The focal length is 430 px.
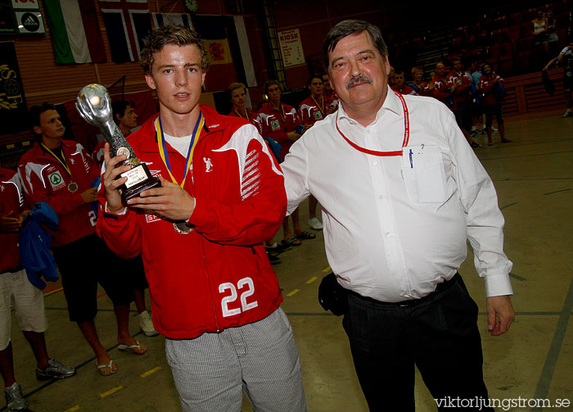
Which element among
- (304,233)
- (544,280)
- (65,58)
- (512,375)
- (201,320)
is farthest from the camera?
(65,58)

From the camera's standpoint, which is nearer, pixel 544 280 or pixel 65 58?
pixel 544 280

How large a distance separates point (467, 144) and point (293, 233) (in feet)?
15.6

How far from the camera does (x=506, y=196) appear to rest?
5758 mm

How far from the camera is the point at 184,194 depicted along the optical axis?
139cm

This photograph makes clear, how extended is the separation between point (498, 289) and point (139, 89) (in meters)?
13.6

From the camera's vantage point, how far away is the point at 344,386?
2738 millimetres

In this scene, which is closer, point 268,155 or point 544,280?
point 268,155

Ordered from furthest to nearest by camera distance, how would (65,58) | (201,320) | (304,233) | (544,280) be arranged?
(65,58)
(304,233)
(544,280)
(201,320)

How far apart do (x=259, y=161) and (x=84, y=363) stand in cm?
315

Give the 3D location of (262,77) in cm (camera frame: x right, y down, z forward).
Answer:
(-97, -518, 1730)

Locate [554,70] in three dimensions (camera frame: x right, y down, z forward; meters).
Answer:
(8.13, -4.12, 13.02)

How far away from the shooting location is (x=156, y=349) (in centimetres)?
377

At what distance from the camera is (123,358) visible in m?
3.72

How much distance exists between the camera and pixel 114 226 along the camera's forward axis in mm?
1493

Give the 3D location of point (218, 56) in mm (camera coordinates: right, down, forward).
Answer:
(-2482, -5410, 15594)

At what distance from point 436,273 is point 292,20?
20.1 metres

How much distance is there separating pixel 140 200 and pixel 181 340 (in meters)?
0.60

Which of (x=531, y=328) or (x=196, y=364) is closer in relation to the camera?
(x=196, y=364)

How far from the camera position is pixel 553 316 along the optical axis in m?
2.92

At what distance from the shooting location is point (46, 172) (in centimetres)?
329

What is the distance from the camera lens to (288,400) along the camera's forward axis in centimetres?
165

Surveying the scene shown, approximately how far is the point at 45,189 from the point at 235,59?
46.4 ft
